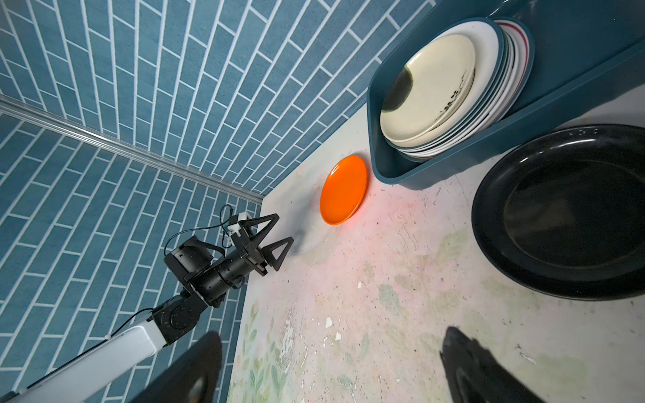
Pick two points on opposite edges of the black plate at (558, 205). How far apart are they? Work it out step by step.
True size ≈ 15.0 cm
Edge pixels: (558, 131), (558, 296)
Size in the image = 296 - 131 = 165 px
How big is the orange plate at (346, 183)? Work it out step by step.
True size ≈ 15.0 cm
Edge pixels: (328, 223), (359, 157)
Size in the image = sqrt((359 - 328)^2 + (223 - 157)^2) = 73 px
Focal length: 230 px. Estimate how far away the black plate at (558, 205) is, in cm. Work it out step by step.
Distance from the camera = focal length * true size / size in the image = 230 * 15.0 / 165 = 20.9 cm
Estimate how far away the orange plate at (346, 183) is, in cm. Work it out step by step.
Distance from the camera = focal length * true size / size in the image = 230 * 15.0 / 73 = 47.3 cm
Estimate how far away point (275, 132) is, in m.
0.691
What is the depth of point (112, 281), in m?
0.650
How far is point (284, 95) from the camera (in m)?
0.580
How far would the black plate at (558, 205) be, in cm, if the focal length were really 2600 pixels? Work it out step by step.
Distance from the camera = focal length * true size / size in the image = 2600 * 15.0 / 165 = 236.4 cm
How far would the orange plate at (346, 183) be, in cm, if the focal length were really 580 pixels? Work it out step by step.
Distance from the camera = focal length * true size / size in the image = 580 * 15.0 / 73 = 119.2 cm
